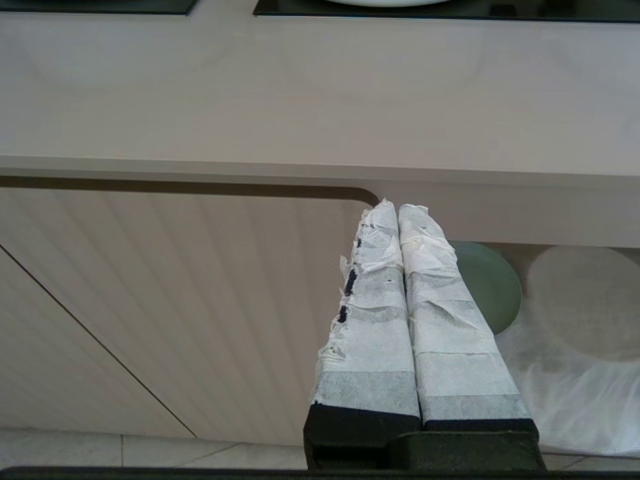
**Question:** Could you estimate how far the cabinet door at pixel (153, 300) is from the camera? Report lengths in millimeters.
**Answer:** 537 millimeters

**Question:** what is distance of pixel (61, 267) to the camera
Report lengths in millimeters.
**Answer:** 505 millimeters

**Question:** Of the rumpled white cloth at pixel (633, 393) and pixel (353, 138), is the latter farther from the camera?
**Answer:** No

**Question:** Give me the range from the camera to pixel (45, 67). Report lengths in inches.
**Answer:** 19.0 inches

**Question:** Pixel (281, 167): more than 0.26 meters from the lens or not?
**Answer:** Yes

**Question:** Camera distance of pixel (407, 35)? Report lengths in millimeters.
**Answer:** 478 millimeters

